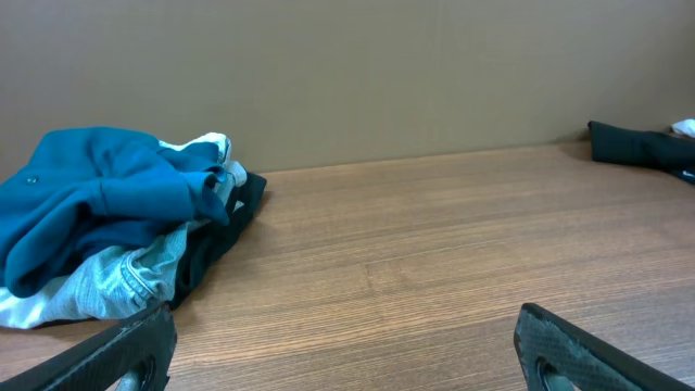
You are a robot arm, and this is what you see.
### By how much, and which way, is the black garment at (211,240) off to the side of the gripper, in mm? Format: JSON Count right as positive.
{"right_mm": -155}

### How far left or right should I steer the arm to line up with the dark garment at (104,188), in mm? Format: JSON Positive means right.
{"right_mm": -213}

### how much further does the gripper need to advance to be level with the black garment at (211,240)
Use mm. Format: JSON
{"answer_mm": 264}

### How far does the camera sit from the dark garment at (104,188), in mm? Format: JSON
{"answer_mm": 305}

